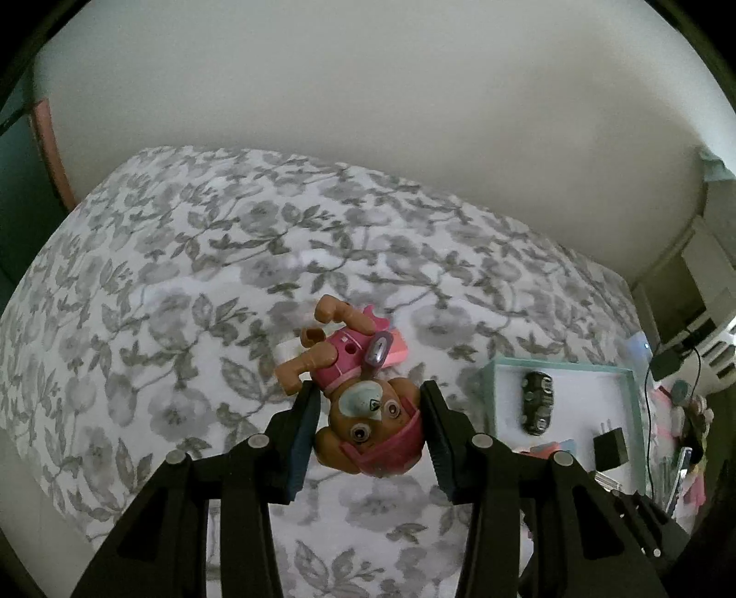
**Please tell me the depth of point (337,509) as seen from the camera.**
about 20.1cm

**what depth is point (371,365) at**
about 10.6cm

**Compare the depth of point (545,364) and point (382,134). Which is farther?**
point (382,134)

